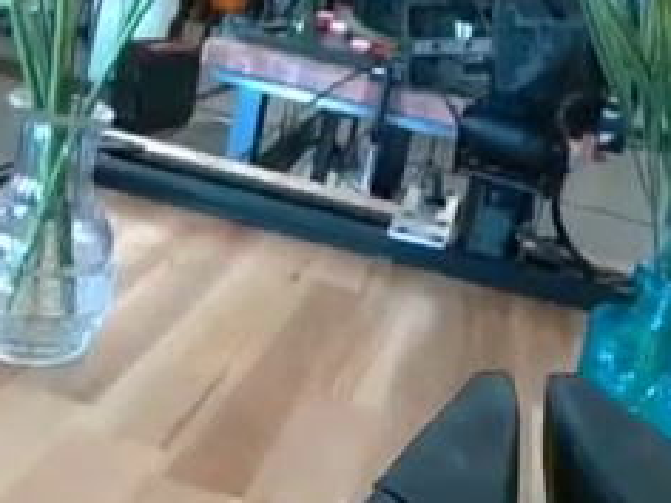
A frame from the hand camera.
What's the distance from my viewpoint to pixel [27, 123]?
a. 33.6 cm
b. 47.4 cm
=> b
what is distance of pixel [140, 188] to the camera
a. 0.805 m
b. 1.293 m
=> a
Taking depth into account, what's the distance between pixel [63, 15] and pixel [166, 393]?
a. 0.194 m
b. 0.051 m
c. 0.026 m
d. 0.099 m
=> a
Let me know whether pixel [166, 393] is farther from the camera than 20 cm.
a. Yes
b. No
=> a
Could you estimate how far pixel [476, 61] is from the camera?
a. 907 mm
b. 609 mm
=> b
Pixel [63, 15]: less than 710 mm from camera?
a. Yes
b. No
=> a
